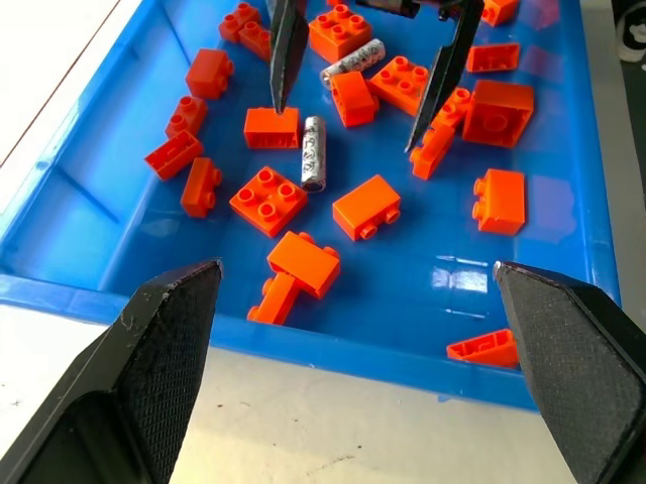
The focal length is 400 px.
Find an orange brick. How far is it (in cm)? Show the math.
Position in the image: (339, 30)
Edges: (313, 48), (360, 17)
Size in the image = sqrt((360 - 313)**2 + (48 - 17)**2) = 56 px
Physical size ~ 3.6 cm
Distance from the camera = focal length * physical size / size in the image = 400 * 3.6 / 56 = 25.7 cm
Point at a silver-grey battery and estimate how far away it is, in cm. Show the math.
Position in the image: (366, 55)
Edges: (322, 83), (384, 45)
Size in the image = sqrt((384 - 322)**2 + (83 - 45)**2) = 73 px
Physical size ~ 4.8 cm
Distance from the camera = focal length * physical size / size in the image = 400 * 4.8 / 73 = 26.3 cm
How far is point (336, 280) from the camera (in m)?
0.196
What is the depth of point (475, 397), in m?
0.125
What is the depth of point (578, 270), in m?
0.141
